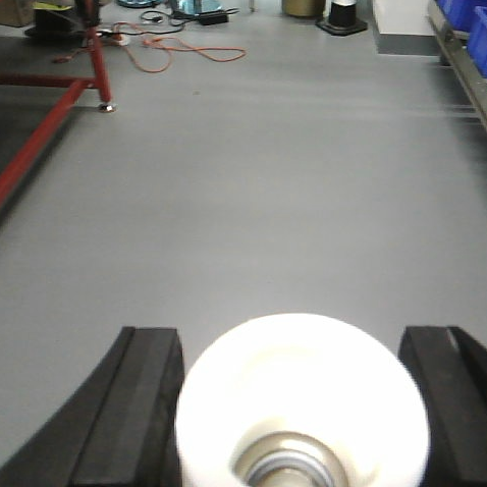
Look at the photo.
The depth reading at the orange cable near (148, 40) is 285 centimetres.
